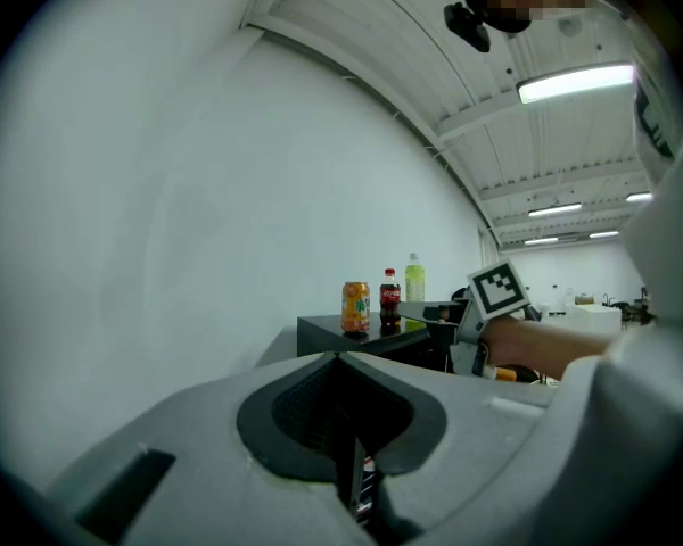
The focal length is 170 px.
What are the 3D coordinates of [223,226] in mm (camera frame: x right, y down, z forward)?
(-394, -154, 494)

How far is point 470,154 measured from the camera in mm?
1749

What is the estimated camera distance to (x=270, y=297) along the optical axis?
0.585m

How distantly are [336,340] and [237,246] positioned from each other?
1.458 ft

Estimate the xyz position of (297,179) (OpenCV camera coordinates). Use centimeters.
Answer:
(-18.7, -40.5, 66.9)

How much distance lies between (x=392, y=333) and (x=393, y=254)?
737mm

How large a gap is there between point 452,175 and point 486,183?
92.5 centimetres

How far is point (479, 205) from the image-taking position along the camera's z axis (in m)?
2.705

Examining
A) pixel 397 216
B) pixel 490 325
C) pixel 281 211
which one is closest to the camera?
pixel 490 325

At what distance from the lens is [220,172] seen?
0.479 metres

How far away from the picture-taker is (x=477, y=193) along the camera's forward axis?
7.973 feet

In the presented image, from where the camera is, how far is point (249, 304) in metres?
0.539

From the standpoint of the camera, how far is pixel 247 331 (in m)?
0.526

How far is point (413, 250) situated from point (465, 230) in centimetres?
168.1

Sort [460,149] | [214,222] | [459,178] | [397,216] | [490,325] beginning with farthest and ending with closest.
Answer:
[459,178] → [460,149] → [397,216] → [214,222] → [490,325]

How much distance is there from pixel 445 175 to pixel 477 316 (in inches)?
98.32

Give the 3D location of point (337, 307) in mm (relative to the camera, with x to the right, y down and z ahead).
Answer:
(-18, 156, 761)

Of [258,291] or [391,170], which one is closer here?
[258,291]

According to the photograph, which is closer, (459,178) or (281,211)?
(281,211)

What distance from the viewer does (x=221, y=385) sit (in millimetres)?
63

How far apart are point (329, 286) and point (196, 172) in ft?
2.223

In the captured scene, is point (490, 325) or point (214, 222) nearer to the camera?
point (490, 325)

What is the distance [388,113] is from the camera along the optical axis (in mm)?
1211
